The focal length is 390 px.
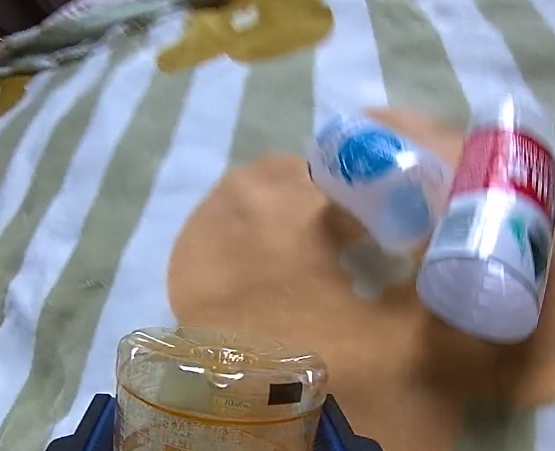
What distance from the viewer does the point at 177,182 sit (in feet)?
1.09

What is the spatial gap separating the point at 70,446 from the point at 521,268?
0.17m

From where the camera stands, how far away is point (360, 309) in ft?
0.70

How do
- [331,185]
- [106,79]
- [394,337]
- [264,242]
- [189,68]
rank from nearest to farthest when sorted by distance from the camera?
1. [394,337]
2. [331,185]
3. [264,242]
4. [189,68]
5. [106,79]

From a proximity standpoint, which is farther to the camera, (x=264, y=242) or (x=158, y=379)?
(x=264, y=242)

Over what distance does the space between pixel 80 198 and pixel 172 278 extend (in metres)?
0.17

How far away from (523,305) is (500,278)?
18 mm

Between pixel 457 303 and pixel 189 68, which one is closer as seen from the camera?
pixel 457 303

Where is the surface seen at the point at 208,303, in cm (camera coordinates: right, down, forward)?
(-4.4, 5.0, 24.4)

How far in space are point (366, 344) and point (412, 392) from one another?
3.7 cm

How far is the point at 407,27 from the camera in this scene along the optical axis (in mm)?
386

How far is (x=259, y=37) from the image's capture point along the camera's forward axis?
1.492ft

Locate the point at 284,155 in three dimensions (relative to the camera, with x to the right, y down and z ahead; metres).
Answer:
(0.007, -0.057, 0.315)

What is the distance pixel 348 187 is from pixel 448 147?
11.2 centimetres

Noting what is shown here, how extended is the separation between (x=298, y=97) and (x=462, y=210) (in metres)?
0.23

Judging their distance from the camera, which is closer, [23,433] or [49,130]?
[23,433]

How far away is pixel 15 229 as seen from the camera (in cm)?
37.0

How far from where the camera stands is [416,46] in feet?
1.19

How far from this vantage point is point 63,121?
0.47 meters

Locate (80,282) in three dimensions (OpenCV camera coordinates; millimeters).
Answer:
(-164, 43, 293)

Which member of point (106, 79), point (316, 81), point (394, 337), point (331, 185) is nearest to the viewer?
point (394, 337)

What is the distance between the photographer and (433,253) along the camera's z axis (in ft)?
0.54

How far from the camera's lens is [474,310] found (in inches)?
6.55
